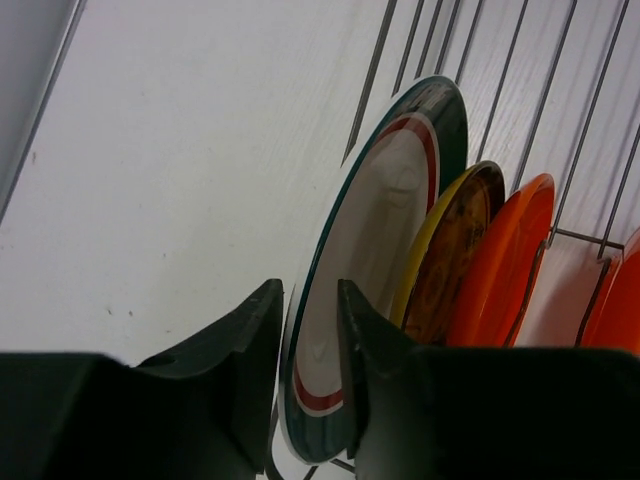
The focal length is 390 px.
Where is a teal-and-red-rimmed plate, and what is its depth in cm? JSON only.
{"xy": [394, 175], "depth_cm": 19.3}
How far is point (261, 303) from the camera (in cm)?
11.5
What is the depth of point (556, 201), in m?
0.276
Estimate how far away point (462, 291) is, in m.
0.169
